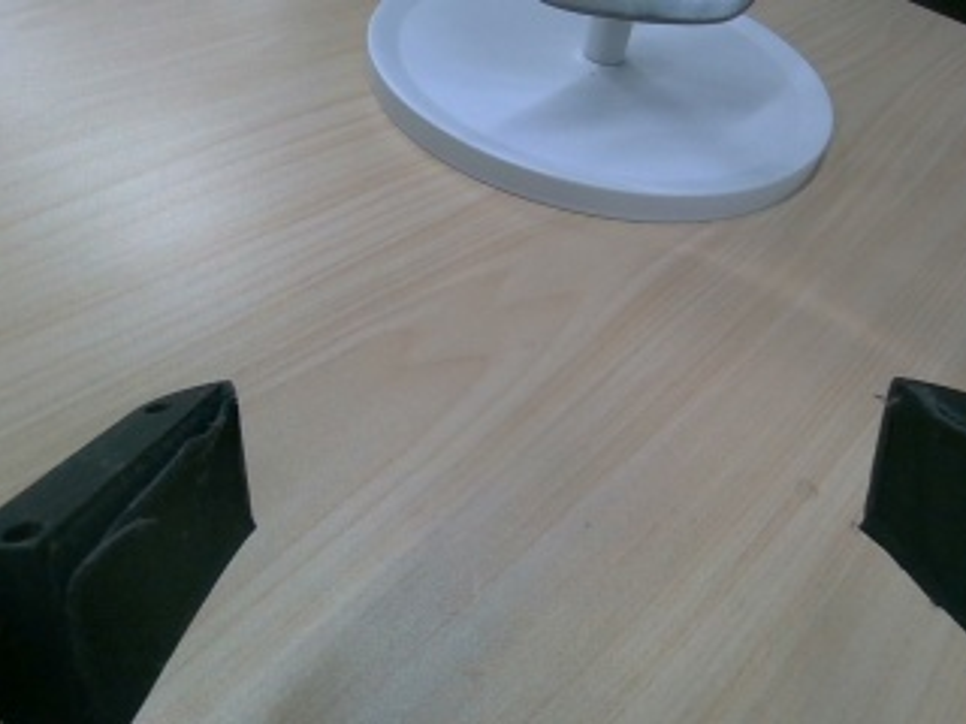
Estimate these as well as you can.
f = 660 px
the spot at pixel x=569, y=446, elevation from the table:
0cm
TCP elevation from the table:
5cm
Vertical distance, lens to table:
14cm
